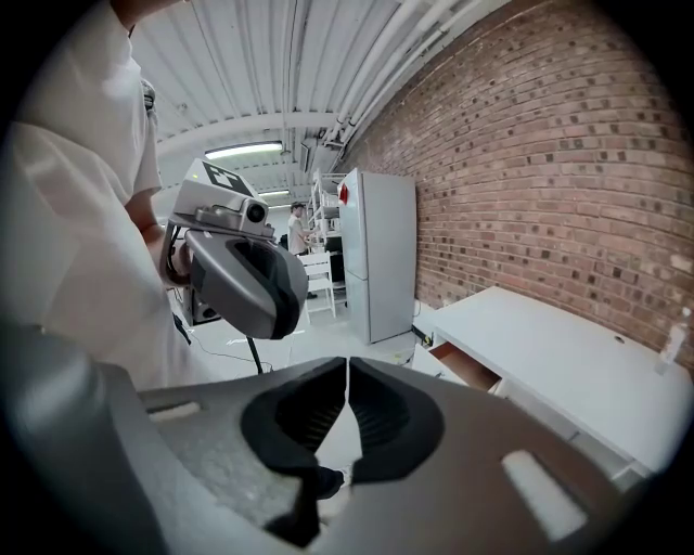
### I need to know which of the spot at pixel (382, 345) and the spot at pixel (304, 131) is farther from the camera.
The spot at pixel (304, 131) is further.

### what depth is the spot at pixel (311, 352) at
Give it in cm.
About 149 centimeters.

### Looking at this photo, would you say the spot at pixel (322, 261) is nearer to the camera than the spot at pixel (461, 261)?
no

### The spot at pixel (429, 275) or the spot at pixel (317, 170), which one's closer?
Going with the spot at pixel (429, 275).

